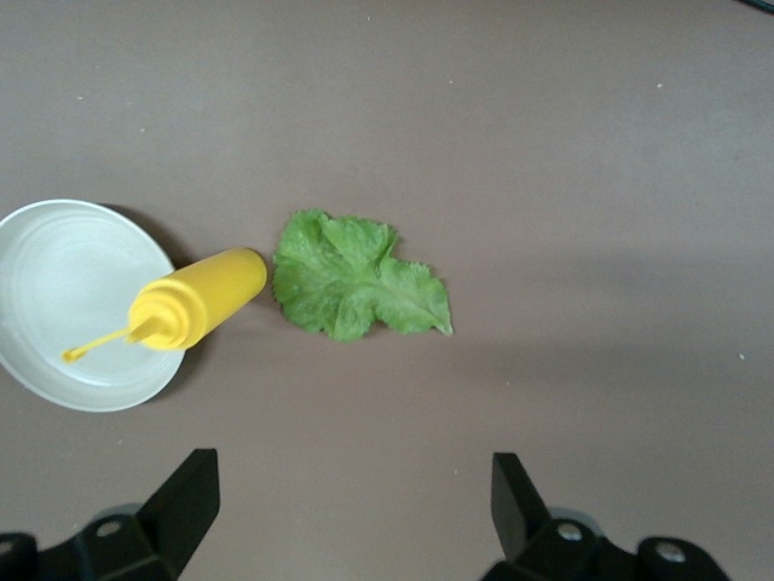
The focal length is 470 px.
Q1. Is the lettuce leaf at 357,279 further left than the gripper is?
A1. yes

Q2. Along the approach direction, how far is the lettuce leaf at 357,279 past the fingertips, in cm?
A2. Approximately 25.5 cm.

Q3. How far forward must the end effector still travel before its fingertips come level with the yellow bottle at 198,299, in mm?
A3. The yellow bottle at 198,299: 136 mm.

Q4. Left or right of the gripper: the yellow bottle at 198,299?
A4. Going by the photo, left.

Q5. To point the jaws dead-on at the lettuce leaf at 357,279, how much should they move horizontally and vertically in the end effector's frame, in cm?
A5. The in-plane displacement from the gripper axis to the lettuce leaf at 357,279 amounts to 1.5 cm left and 4.2 cm up.

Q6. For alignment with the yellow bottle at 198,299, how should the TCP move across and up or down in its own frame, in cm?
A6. Move the gripper 10.8 cm left and 4.0 cm up.

